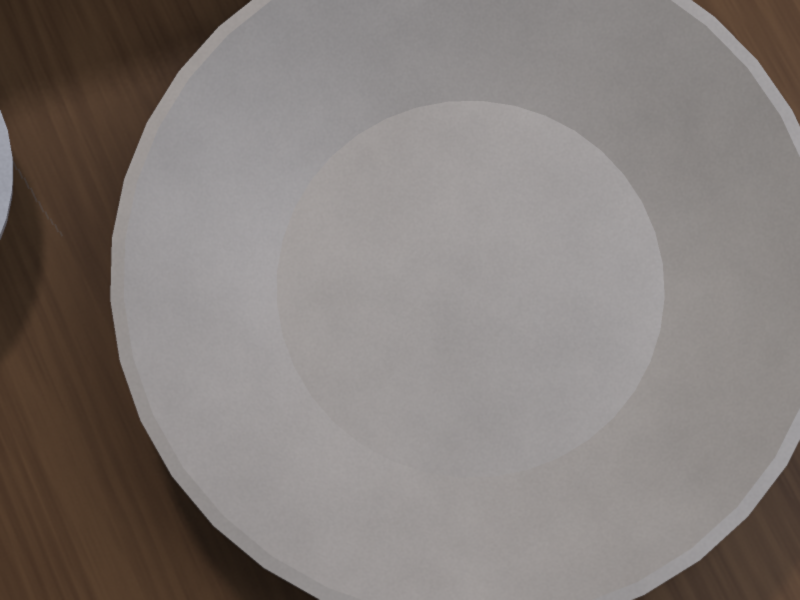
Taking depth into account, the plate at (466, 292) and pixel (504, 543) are 6.1 cm apart.
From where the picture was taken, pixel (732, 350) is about 36.2 cm away.
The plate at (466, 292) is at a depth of 37.4 cm.
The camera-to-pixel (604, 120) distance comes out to 38.1 cm.
